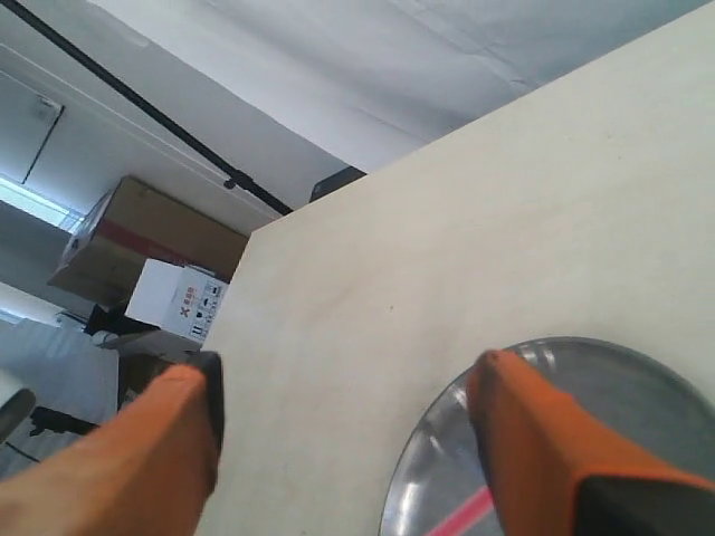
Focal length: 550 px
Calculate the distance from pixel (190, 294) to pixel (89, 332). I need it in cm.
55.8 cm

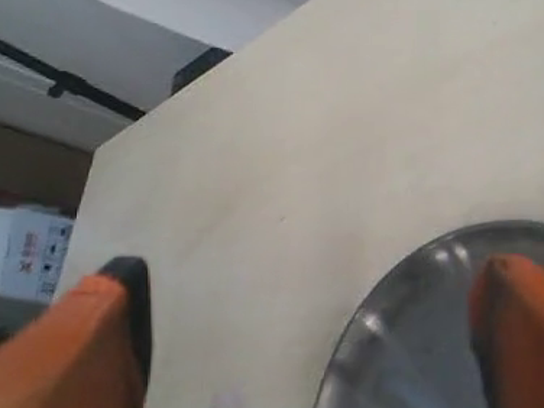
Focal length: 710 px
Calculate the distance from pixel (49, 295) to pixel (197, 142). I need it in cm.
103.8 cm

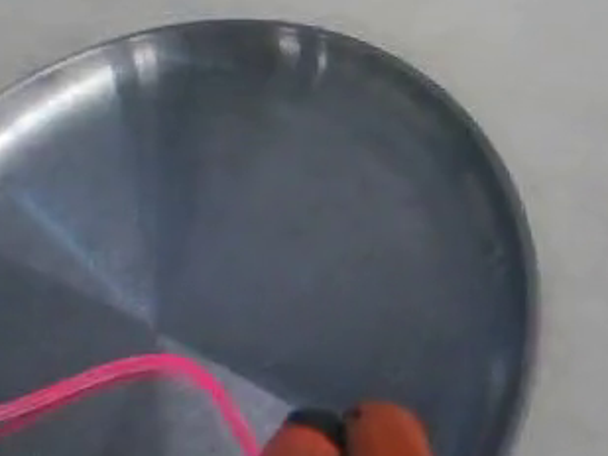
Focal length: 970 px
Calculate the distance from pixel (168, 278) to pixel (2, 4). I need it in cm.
20.0 cm

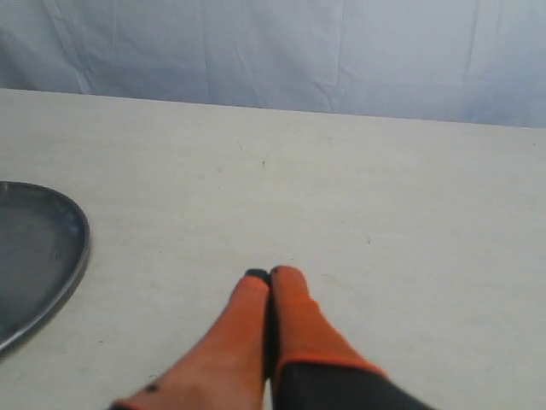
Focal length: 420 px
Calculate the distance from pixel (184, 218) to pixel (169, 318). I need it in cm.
13.0 cm

